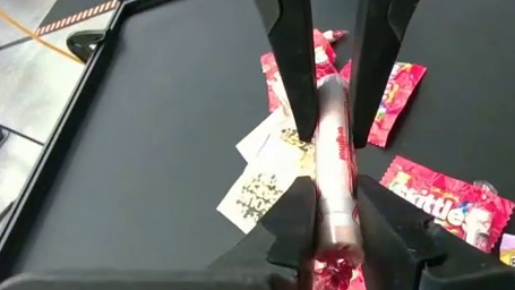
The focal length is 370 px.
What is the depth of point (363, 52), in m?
0.099
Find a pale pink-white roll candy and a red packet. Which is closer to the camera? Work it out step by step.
Pale pink-white roll candy: at (338, 231), depth ~ 8.6 cm
Red packet: at (472, 212), depth ~ 22.3 cm
Compare the depths: 8.6 < 22.3
Closer: pale pink-white roll candy
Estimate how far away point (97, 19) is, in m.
2.729
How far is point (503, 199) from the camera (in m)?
0.222
